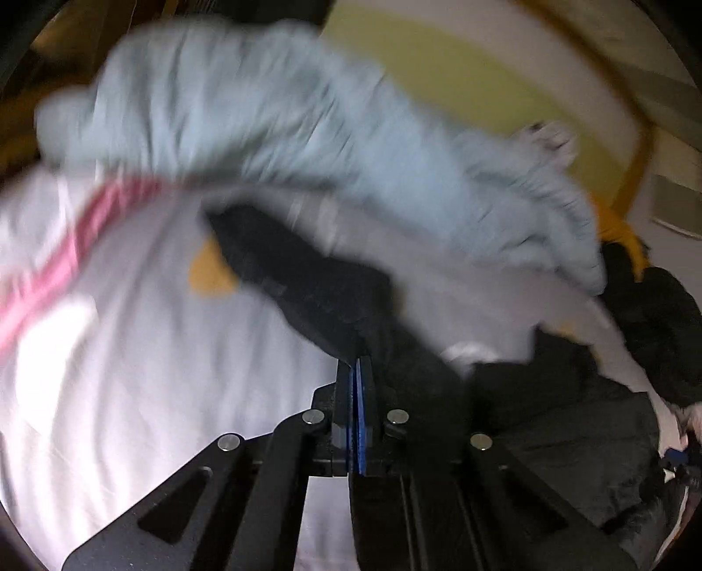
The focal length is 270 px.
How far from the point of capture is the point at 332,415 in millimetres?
83

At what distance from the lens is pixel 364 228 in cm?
44.2

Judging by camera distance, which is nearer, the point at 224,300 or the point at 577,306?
the point at 224,300

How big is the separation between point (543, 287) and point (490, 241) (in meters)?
0.185

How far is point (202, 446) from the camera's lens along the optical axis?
0.135 meters

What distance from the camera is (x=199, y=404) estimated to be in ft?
0.514

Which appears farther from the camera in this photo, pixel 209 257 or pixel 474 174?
pixel 474 174

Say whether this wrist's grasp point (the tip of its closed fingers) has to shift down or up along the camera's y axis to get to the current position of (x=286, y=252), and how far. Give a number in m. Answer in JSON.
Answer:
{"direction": "up", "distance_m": 0.079}

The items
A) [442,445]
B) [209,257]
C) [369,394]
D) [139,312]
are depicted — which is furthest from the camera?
[209,257]

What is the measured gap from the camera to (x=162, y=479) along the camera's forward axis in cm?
10.5

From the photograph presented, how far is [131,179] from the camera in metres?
0.276

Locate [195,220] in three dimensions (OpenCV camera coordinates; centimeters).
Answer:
(-21.4, -10.1, 32.2)

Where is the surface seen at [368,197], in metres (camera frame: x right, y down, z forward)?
(0.036, -0.186, 0.501)

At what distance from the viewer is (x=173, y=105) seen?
0.269 metres

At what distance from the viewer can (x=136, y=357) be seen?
0.520 ft

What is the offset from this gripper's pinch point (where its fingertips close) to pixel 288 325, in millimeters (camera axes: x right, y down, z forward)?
(-56, -6, 109)

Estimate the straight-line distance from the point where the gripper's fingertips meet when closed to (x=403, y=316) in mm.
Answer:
190

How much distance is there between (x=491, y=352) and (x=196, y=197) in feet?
1.615

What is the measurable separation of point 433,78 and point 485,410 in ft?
2.908

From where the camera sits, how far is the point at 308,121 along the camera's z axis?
1.276ft

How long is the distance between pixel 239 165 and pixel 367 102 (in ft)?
0.820

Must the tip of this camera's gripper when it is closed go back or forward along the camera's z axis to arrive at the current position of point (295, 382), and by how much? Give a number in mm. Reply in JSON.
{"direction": "forward", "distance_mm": 69}

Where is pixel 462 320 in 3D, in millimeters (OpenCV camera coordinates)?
(151, 37, 338)

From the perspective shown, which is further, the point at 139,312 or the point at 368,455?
the point at 139,312

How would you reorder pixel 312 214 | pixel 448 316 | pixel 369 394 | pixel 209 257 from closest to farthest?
pixel 369 394, pixel 209 257, pixel 448 316, pixel 312 214

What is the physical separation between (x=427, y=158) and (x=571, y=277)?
1.970 ft

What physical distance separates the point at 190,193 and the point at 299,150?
0.202 m
